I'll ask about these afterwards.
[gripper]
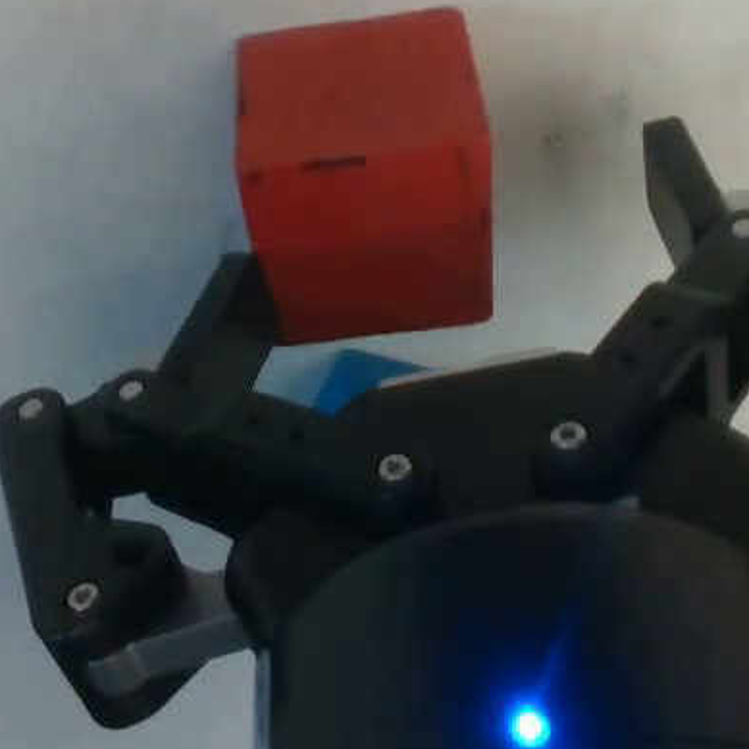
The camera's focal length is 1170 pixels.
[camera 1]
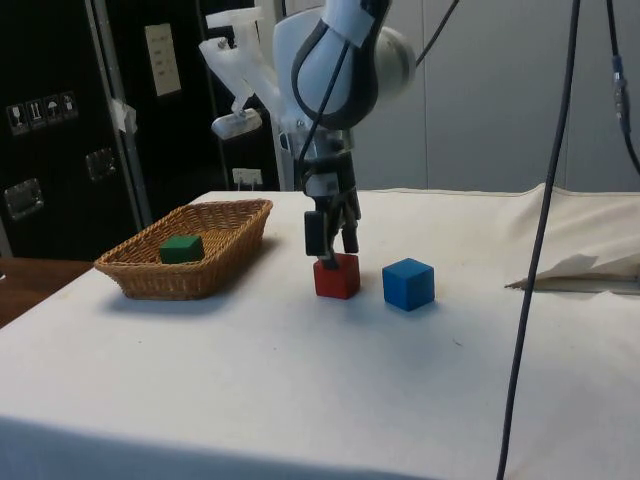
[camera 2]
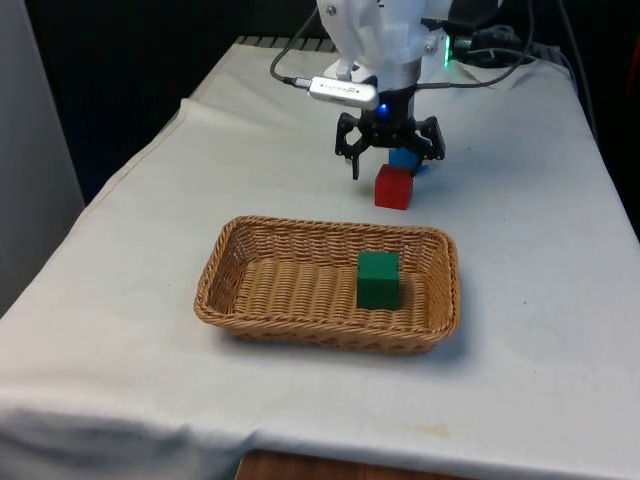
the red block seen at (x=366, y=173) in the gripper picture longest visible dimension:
6.7 cm
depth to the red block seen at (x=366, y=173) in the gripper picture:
21.3 cm
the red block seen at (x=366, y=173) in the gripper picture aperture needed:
4.6 cm
